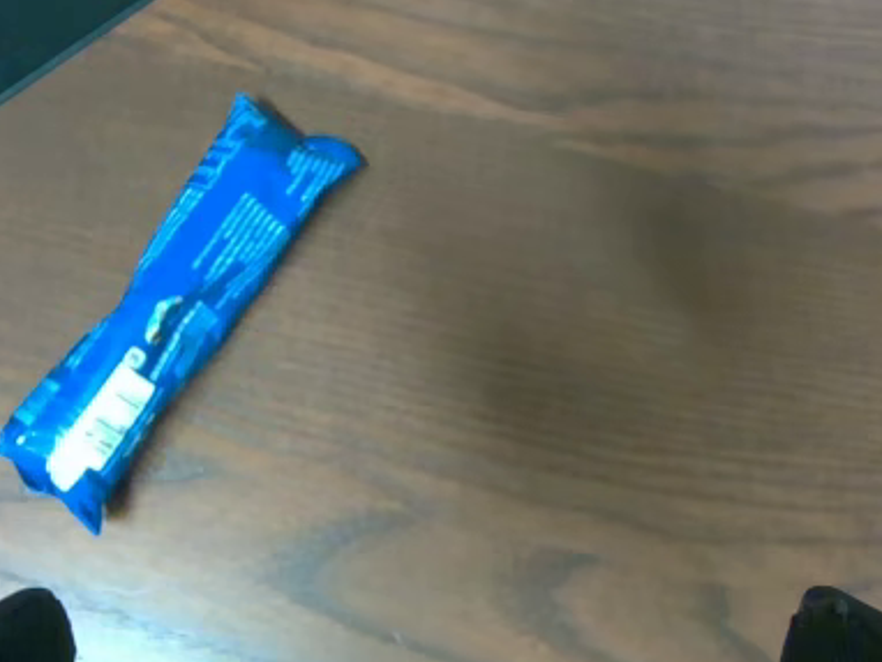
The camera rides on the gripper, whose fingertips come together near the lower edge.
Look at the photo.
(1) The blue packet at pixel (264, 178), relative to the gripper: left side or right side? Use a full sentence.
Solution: The blue packet at pixel (264, 178) lies to the gripper's left.
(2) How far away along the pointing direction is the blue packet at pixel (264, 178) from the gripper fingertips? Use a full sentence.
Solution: Only counting the approach direction, the blue packet at pixel (264, 178) is forward of the fingertip plane by 22 cm.
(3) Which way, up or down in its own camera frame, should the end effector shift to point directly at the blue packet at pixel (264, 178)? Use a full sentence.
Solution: For the fingers to point right at the blue packet at pixel (264, 178), the wrist-cam view says move up.
